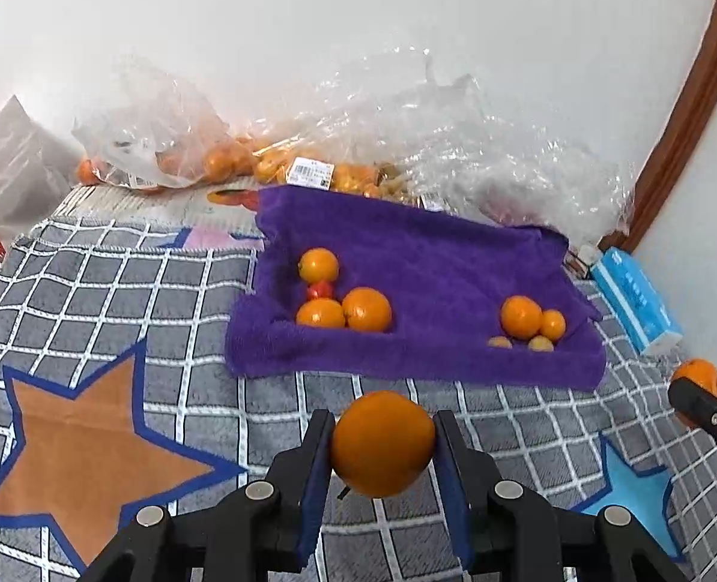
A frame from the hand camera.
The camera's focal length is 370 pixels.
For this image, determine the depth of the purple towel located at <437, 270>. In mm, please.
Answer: Around 392 millimeters
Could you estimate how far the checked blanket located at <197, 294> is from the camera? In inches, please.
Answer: Around 11.3 inches
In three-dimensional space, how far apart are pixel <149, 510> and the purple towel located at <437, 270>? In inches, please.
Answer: Around 14.2 inches
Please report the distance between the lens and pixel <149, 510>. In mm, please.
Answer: Around 63 millimeters
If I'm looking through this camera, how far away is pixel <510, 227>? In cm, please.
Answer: Around 47.4 centimeters
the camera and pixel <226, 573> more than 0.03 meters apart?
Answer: Yes
